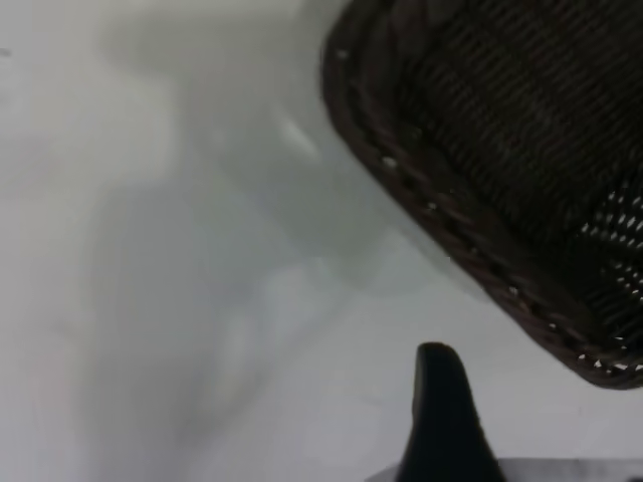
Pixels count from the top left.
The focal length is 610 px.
Please tell me whether the spot at [626, 22] or the spot at [483, 442] is farther from the camera.
Answer: spot at [626, 22]
Roughly how far is the spot at [79, 101] from the spot at [515, 99] in the actual scene? Use inches. Just the number.
Answer: 8.5
How far do you reckon the spot at [262, 20] is from the spot at [278, 73]? Use inches. Just the number.
Answer: 1.0
dist the spot at [626, 22] to the spot at [483, 442]? Use inches. Just the number.
Answer: 11.9
